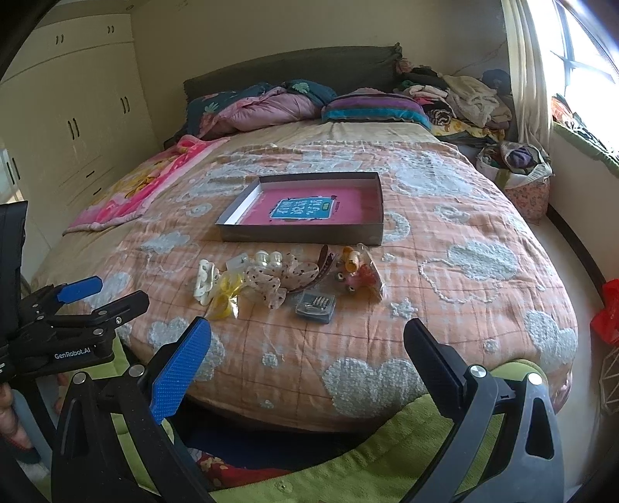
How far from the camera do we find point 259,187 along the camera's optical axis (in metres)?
0.588

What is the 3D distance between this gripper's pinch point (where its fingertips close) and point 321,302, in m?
0.168

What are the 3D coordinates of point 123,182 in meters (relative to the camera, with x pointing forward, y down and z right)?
(1.087, -0.439, -1.129)

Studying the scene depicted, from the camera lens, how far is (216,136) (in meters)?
1.366

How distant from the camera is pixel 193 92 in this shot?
1.851 metres

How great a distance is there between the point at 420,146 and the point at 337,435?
2.929 ft

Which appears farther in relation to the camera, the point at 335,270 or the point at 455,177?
the point at 455,177

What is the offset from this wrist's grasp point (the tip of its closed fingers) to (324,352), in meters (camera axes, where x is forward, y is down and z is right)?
(0.135, 0.080, 0.018)

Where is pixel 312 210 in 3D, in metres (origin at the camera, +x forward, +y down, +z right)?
(0.477, -0.089, 0.008)

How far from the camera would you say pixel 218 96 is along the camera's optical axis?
1.284 meters

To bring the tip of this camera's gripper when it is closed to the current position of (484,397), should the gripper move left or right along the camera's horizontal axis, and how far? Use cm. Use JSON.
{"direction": "right", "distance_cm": 5.5}

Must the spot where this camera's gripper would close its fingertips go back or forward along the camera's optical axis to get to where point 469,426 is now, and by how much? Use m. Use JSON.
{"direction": "back", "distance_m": 0.089}

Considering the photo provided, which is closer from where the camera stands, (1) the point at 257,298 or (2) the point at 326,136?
(1) the point at 257,298

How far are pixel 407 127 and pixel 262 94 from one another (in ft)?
3.100

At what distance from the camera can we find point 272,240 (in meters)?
0.415

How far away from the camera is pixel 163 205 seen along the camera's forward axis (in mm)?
656

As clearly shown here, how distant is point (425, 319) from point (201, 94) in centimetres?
266.8

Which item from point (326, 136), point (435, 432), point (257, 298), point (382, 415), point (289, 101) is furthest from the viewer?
point (289, 101)

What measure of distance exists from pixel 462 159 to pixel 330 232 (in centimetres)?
65.9

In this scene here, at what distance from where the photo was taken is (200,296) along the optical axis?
0.323 metres

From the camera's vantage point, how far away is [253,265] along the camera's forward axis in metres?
0.355

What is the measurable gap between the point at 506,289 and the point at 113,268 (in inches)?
31.39

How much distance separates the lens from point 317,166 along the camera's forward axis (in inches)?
27.10

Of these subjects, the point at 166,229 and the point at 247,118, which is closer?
the point at 166,229

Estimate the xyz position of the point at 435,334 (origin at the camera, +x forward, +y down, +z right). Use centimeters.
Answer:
(25.0, 9.8, 15.7)

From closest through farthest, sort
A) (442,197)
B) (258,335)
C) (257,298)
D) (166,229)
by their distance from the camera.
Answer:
(258,335) → (257,298) → (442,197) → (166,229)

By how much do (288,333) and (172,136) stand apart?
3.143m
